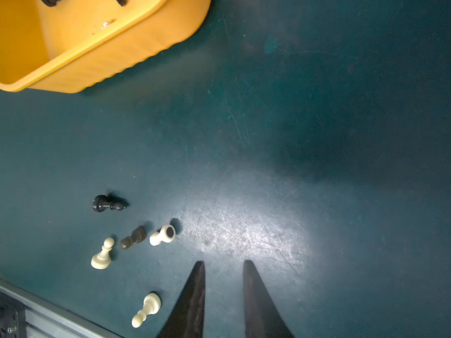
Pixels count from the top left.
How long is a straight line from the fingertips to the black pawn at x=138, y=236? Give it in centimeters. Answer in JSON.
=> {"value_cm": 16.1}
Does the TCP fall short of the white pawn at x=100, y=261 after 5 cm along its heading? Answer in JSON.
=> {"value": true}
Am I to the right of the white pawn at x=100, y=261, meaning I should slide left? Answer in JSON.
=> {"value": true}
